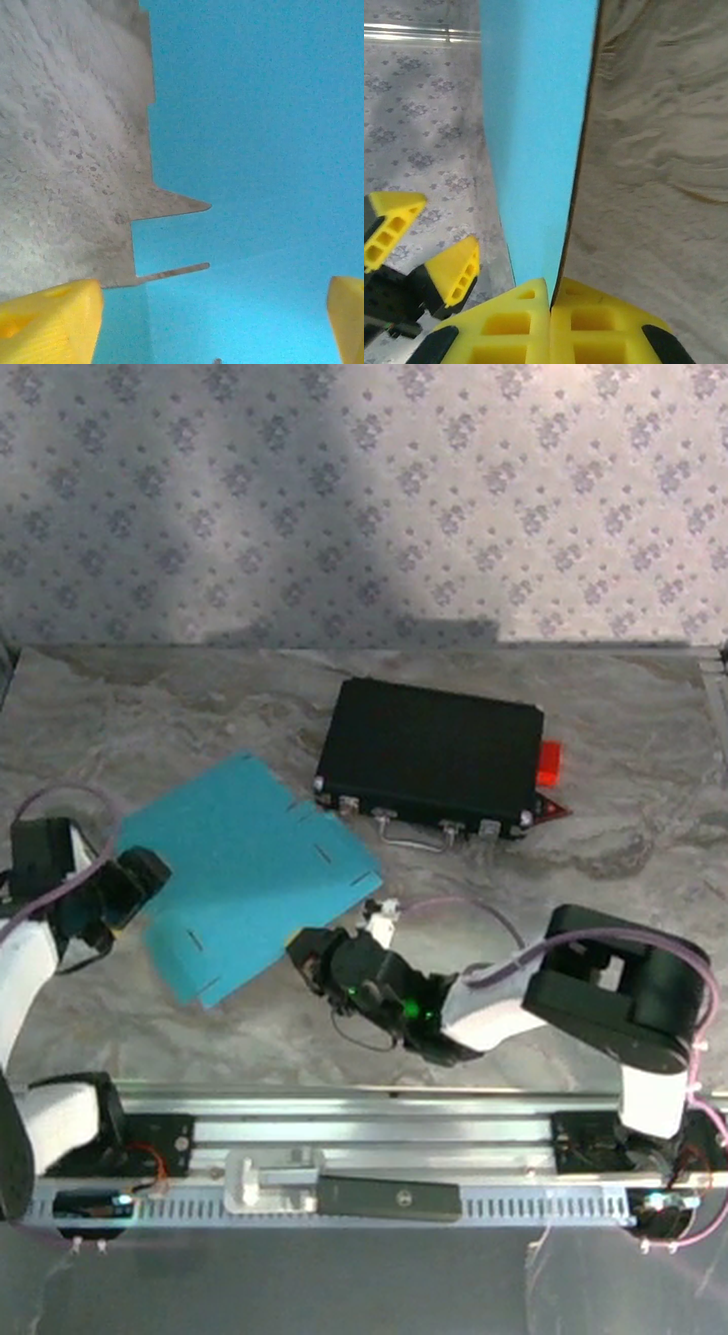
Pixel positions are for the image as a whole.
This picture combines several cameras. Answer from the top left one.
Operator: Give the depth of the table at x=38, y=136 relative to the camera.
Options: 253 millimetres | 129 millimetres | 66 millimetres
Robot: 129 millimetres
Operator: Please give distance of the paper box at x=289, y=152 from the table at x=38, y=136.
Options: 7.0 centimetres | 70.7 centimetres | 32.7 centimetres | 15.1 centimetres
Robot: 15.1 centimetres
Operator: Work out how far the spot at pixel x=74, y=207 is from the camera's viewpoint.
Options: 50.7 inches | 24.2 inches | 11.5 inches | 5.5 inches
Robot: 5.5 inches
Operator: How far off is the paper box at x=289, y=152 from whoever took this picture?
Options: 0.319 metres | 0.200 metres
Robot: 0.200 metres
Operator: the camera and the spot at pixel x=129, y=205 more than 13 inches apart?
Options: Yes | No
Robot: No
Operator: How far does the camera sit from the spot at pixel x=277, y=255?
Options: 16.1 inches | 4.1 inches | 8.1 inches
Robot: 8.1 inches
